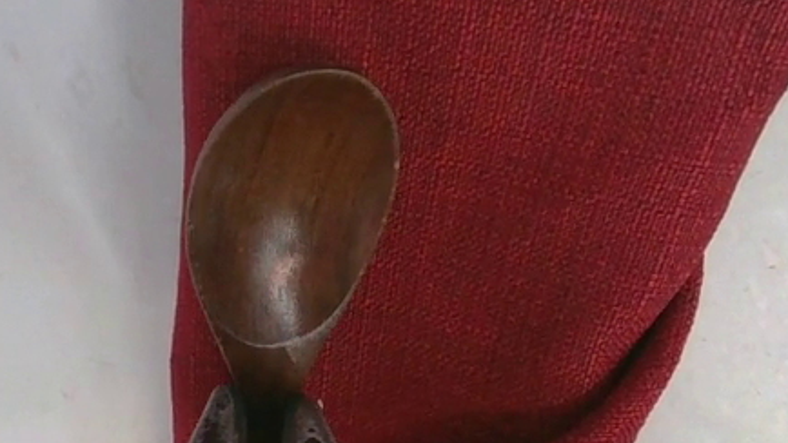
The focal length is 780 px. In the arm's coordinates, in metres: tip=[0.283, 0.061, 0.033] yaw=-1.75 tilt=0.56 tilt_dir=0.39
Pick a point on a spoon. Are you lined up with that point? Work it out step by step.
Spoon: pixel (293, 186)
Spot straight below the gripper: (311, 356)
Gap right in the picture ≈ 0.006 m, ignoring height (the point only appears left of the landing spot because of the viewpoint)
Gap up in the picture ≈ 0.047 m
Picture right, in the arm's axes = (cos(yaw), sin(yaw)) = (cos(-1.75), sin(-1.75)) = (-0.178, -0.984)
Picture up, in the arm's axes = (-sin(yaw), cos(yaw)) = (0.984, -0.178)
Move = gap right × picture right + gap up × picture up = 0.006 × (-0.178, -0.984) + 0.047 × (0.984, -0.178) = (0.045, -0.014) m
New position = tip + move = (0.283, 0.061) + (0.045, -0.014) = (0.328, 0.047) m
Distance to move = √(0.045² + (-0.014)²) = 0.047 m
Lined up (within 0.02 m)? 0.047 ≥ 0.02, so no
